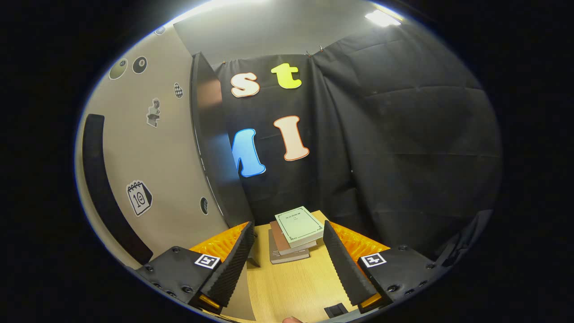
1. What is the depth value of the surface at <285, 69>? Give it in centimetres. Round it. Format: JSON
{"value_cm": 76}
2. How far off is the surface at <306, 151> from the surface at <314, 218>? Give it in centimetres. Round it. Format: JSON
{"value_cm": 42}
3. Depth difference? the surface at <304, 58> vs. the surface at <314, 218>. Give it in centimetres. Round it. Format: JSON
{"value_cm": 22}
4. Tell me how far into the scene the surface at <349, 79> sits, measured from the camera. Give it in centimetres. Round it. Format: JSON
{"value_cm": 60}
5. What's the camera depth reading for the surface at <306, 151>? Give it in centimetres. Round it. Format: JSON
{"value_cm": 79}
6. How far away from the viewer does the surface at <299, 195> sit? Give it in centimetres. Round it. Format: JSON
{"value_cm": 81}
